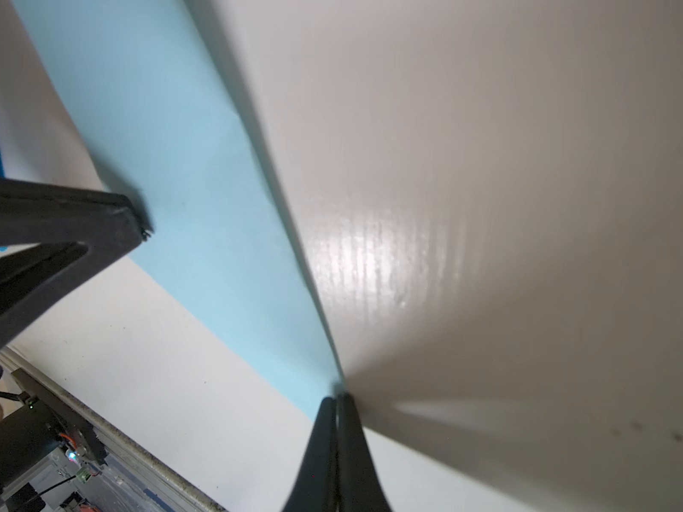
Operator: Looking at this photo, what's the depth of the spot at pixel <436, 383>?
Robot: about 2.9 in
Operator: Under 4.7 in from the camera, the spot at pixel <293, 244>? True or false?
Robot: true
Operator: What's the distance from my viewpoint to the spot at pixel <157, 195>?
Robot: about 3.5 in
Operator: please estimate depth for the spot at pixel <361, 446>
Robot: about 2.9 in
